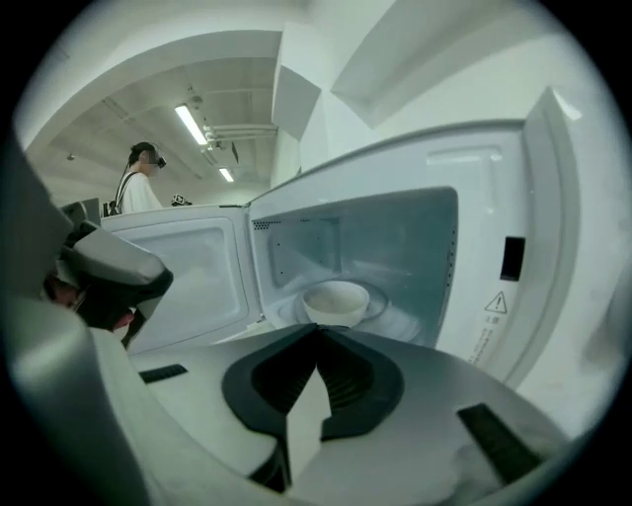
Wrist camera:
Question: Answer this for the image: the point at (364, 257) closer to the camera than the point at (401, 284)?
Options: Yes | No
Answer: No

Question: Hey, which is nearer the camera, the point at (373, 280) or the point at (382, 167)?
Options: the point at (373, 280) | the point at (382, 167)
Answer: the point at (382, 167)

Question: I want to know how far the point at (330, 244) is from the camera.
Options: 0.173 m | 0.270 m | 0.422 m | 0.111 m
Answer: 0.422 m

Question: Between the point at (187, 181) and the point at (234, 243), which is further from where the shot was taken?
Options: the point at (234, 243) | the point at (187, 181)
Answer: the point at (187, 181)

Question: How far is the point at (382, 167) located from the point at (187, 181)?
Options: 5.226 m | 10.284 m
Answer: 5.226 m

